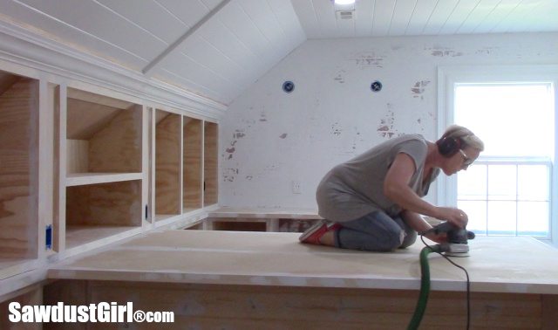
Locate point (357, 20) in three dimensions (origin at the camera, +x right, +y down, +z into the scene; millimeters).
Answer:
(632, -1155, 3760)

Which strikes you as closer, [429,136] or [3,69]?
[3,69]

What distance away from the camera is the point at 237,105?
175 inches

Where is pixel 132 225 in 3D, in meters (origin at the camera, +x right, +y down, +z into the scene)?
(-0.87, 0.36, 2.77)

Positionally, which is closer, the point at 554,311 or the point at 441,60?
the point at 554,311

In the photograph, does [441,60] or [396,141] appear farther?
[441,60]

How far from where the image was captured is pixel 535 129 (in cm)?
414

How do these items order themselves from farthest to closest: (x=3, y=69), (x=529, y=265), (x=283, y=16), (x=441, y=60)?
(x=441, y=60), (x=283, y=16), (x=529, y=265), (x=3, y=69)

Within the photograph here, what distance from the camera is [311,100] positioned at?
4320 mm

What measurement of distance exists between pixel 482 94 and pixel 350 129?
1.20 m

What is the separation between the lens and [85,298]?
6.93 feet

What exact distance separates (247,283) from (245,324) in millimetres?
336

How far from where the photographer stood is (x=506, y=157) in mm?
4145

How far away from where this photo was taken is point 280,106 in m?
4.36

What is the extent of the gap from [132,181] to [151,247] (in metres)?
0.54

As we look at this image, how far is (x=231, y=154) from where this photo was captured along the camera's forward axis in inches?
175

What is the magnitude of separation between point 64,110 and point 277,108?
255 cm

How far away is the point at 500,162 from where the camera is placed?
4.15m

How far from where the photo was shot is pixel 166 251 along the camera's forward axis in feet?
7.52

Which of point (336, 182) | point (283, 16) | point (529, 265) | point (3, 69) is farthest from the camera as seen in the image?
point (283, 16)

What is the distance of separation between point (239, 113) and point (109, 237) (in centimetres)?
222

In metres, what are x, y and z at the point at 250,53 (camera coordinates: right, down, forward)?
(-0.22, -0.88, 3.70)

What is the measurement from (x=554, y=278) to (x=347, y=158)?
100.0 inches
